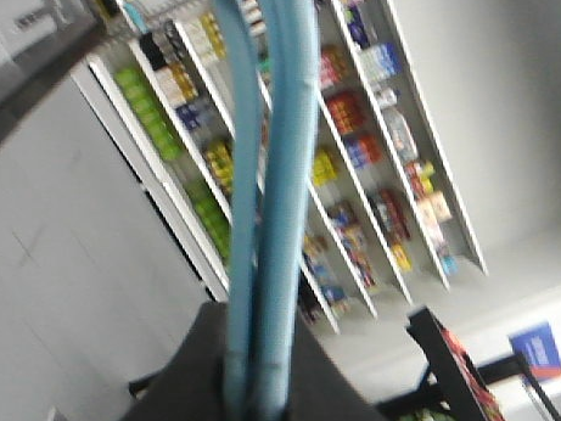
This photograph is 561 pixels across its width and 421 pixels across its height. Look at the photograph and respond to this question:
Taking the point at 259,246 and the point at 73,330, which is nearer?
the point at 259,246

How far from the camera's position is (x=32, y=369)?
6.785 feet

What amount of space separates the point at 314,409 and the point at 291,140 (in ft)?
0.12

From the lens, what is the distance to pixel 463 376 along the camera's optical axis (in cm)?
203.7

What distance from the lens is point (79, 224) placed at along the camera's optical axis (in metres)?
2.87

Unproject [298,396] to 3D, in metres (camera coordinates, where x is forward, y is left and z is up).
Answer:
(0.083, -0.002, -0.025)

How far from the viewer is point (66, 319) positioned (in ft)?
7.90

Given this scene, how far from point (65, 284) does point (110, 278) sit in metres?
0.46

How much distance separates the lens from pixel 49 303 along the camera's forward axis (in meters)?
2.33

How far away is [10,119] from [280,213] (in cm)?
83.1

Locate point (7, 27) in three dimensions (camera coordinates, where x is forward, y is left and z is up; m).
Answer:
(0.953, 0.443, 0.298)

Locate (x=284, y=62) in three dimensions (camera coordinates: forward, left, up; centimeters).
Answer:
(7.9, 0.0, 2.0)

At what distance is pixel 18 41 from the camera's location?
97.3 centimetres

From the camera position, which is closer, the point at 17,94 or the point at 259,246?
the point at 259,246

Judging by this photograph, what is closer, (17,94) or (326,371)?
(326,371)

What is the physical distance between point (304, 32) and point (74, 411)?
239.0 centimetres

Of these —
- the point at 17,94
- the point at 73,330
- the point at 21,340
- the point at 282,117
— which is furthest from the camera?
the point at 73,330

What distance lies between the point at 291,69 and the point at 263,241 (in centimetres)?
2.5

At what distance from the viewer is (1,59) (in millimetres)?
892

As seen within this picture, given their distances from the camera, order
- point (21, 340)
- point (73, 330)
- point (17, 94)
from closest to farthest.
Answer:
point (17, 94) < point (21, 340) < point (73, 330)

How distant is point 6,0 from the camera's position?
981 millimetres

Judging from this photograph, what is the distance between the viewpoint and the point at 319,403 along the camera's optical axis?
81mm

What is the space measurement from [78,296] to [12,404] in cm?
72.8
